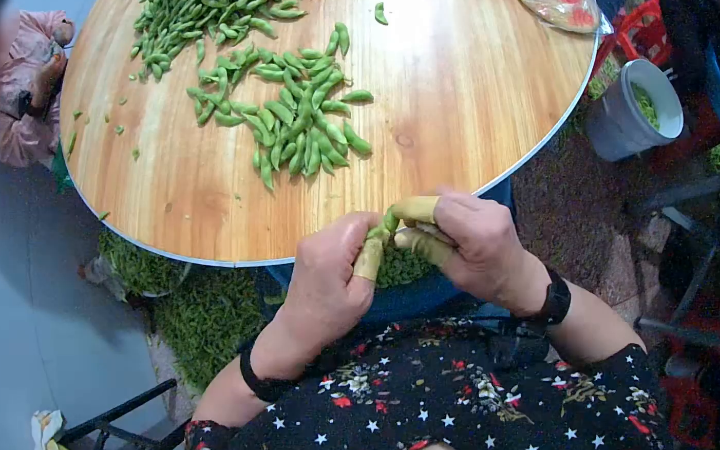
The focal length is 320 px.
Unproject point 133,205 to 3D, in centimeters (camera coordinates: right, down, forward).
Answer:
(-31.7, -2.2, 35.6)

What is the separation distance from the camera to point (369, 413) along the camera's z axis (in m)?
0.22

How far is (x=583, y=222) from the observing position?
1.00 metres

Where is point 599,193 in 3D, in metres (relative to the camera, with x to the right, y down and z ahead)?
(0.957, -0.111, 0.990)

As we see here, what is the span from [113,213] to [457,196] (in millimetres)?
455

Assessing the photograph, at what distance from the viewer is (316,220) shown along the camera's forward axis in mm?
323

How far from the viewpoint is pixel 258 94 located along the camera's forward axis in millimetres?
345

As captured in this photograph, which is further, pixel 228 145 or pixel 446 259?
pixel 228 145

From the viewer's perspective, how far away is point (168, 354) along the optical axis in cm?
112.9

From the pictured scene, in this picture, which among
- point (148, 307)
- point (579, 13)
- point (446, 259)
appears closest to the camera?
point (446, 259)

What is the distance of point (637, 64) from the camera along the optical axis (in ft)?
2.13

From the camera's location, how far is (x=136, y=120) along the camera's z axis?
365 mm

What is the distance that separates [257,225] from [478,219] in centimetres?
22.9

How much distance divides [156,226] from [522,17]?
567 millimetres

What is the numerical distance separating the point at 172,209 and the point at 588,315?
509 mm

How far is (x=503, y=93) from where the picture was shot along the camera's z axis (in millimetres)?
314

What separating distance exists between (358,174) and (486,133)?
0.15m

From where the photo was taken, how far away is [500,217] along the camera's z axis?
206mm

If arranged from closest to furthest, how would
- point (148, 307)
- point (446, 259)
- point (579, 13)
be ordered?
1. point (446, 259)
2. point (579, 13)
3. point (148, 307)

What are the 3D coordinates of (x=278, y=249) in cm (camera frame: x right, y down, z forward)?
(-8.6, 2.6, 32.5)

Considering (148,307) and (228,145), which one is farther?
(148,307)

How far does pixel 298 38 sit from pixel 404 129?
18.7cm
